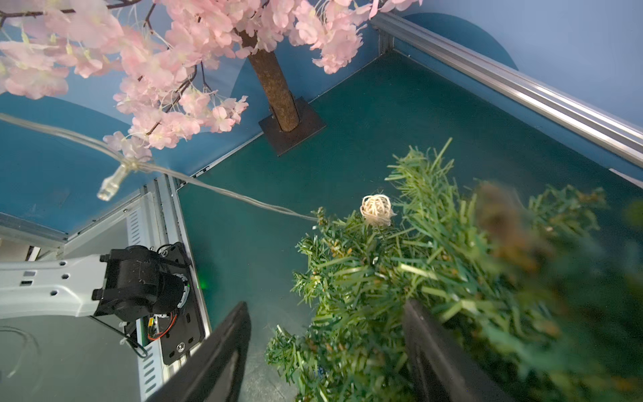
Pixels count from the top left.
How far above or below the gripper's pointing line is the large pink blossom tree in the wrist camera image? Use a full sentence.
In the eye-in-hand camera, the up/down gap between the gripper's aim and the large pink blossom tree is 116 millimetres up.
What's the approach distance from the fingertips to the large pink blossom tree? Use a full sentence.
For the fingertips to be even with the large pink blossom tree, the arm must advance 188 millimetres.
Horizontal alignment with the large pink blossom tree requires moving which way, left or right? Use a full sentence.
To grasp the large pink blossom tree, the jaws have to slide left.
